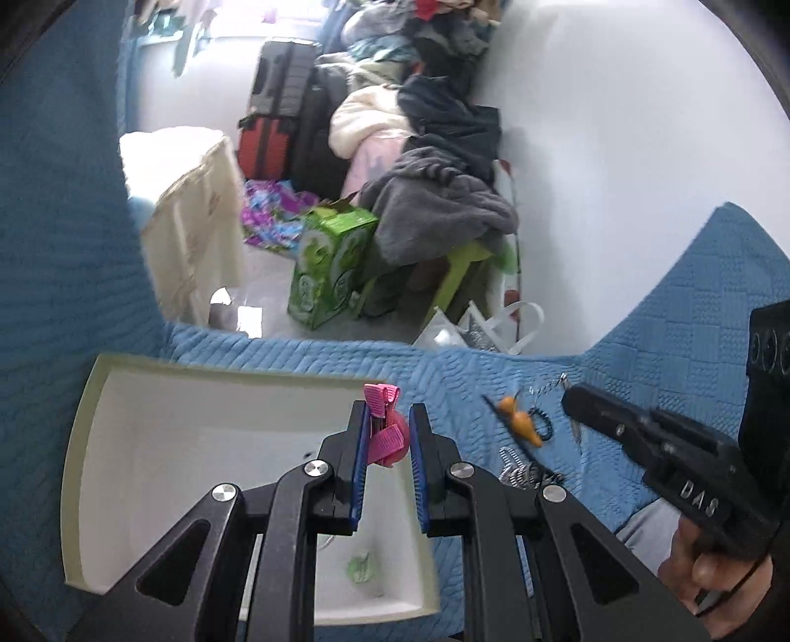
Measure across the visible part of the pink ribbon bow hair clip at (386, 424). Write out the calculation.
Actual size ~ 3.5 cm
Edge pixels: (384, 383), (389, 467)
Size in the image = sqrt((389 - 384)**2 + (467 - 383)**2) = 84 px
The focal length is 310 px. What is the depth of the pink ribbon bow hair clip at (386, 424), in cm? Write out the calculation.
Depth = focal length * actual size / size in the image = 310 * 3.5 / 84 = 12.9 cm
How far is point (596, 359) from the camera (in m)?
0.515
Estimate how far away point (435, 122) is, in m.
0.801
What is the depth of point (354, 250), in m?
0.840
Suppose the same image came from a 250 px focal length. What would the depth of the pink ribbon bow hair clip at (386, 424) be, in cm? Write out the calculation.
Depth = focal length * actual size / size in the image = 250 * 3.5 / 84 = 10.4 cm
